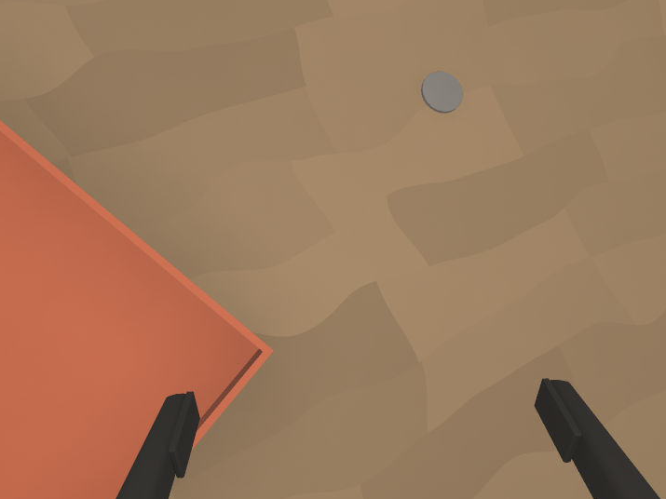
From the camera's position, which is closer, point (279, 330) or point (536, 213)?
point (279, 330)

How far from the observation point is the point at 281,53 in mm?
210

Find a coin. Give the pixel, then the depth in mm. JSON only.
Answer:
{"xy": [441, 92], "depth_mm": 221}

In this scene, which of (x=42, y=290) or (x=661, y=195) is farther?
(x=661, y=195)

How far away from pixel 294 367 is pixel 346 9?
172mm

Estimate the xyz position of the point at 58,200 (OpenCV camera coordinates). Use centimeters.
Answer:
(-10.9, -1.9, 17.8)

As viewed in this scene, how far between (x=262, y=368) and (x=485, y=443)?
0.105 meters

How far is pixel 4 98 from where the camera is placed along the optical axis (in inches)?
7.21

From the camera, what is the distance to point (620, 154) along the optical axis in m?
0.239

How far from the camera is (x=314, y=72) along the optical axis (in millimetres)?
212

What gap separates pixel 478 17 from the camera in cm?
23.5

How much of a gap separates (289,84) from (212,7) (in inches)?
1.95

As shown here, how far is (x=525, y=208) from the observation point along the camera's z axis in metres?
0.222

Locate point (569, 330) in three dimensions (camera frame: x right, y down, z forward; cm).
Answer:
(11.4, 3.9, 21.6)

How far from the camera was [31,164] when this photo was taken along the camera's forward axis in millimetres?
178

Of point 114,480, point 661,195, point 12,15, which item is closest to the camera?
point 114,480

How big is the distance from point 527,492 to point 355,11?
239mm

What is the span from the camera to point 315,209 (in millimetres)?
201
